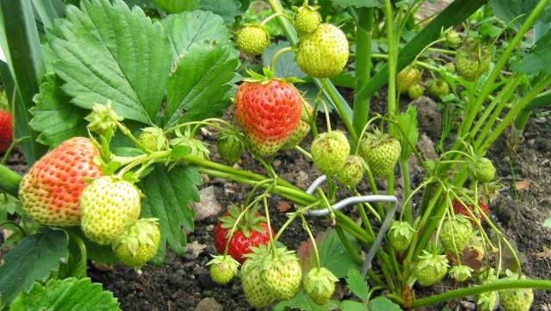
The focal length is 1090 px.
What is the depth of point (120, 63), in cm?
46.2
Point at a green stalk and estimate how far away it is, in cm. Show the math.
Location: (362, 66)
Edge pixels: (359, 132), (365, 8)
Size in pixels = sqrt((365 - 359)^2 + (132 - 8)^2) = 124 px
Actual size: about 6.1 cm
Depth = focal length * actual size / size in pixels = 1090 * 6.1 / 124 = 53.6 cm
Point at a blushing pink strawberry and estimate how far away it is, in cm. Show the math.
Location: (59, 183)
Edge pixels: (35, 220), (88, 139)
Size in pixels = sqrt((88 - 35)^2 + (220 - 139)^2) = 97 px
Actual size: about 3.7 cm
Depth = focal length * actual size / size in pixels = 1090 * 3.7 / 97 = 41.6 cm
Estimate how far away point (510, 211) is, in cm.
59.7
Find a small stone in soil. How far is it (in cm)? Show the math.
Location: (207, 204)
Edge pixels: (203, 219), (212, 186)
Size in pixels = sqrt((212 - 203)^2 + (219 - 186)^2) = 34 px
Actual size: about 1.8 cm
Depth = focal length * actual size / size in pixels = 1090 * 1.8 / 34 = 57.7 cm
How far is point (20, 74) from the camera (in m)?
0.46
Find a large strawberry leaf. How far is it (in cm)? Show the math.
Location: (171, 204)
Edge pixels: (160, 263), (172, 169)
Size in pixels = sqrt((172 - 160)^2 + (263 - 169)^2) = 95 px
Actual size: about 4.0 cm
Depth = focal length * actual size / size in pixels = 1090 * 4.0 / 95 = 45.9 cm
